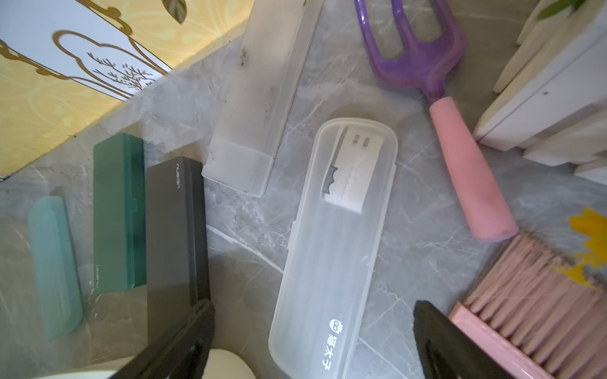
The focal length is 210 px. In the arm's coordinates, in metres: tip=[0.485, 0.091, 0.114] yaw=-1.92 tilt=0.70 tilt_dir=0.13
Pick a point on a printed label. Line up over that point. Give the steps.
Printed label: at (355, 174)
Spot straight below the gripper: (349, 268)
Error right in the picture ≈ 0.008 m
Error up in the picture ≈ 0.080 m
Picture right, in the arm's axes = (cos(yaw), sin(yaw)) = (cos(-1.92), sin(-1.92)) = (-0.342, -0.940)
Picture up, in the arm's axes = (-sin(yaw), cos(yaw)) = (0.940, -0.342)
Move = error right * picture right + error up * picture up = 0.008 * (-0.342, -0.940) + 0.080 * (0.940, -0.342) = (0.072, -0.035) m
New position = tip + move = (0.485, 0.091) + (0.072, -0.035) = (0.557, 0.056) m
Distance to move = sqrt(0.072^2 + (-0.035)^2) = 0.080 m
Already lined up (within 0.02 m)? 0.080 >= 0.02, so no
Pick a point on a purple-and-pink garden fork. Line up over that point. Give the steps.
Purple-and-pink garden fork: at (427, 65)
Spot straight below the gripper: (349, 268)
Error right in the picture ≈ 0.071 m
Error up in the picture ≈ 0.160 m
Picture right, in the arm's axes = (cos(yaw), sin(yaw)) = (cos(-1.92), sin(-1.92)) = (-0.342, -0.940)
Picture up, in the arm's axes = (-sin(yaw), cos(yaw)) = (0.940, -0.342)
Move = error right * picture right + error up * picture up = 0.071 * (-0.342, -0.940) + 0.160 * (0.940, -0.342) = (0.126, -0.121) m
New position = tip + move = (0.485, 0.091) + (0.126, -0.121) = (0.611, -0.030) m
Distance to move = sqrt(0.126^2 + (-0.121)^2) = 0.175 m
Already lined up (within 0.02 m)? 0.175 >= 0.02, so no
